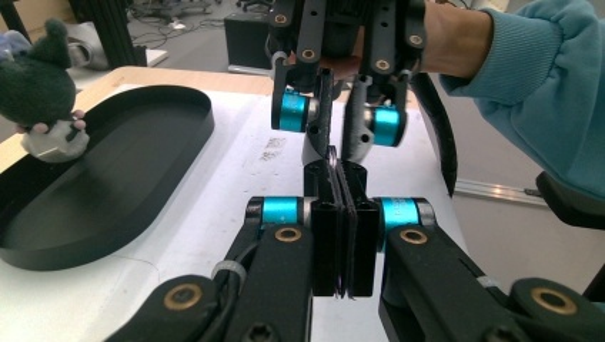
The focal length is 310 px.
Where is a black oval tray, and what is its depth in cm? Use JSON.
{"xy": [80, 204], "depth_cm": 31.4}
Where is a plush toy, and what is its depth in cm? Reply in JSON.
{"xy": [36, 83], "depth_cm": 26.7}
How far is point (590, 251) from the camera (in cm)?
111.1
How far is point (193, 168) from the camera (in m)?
0.363
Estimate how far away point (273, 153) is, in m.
0.393
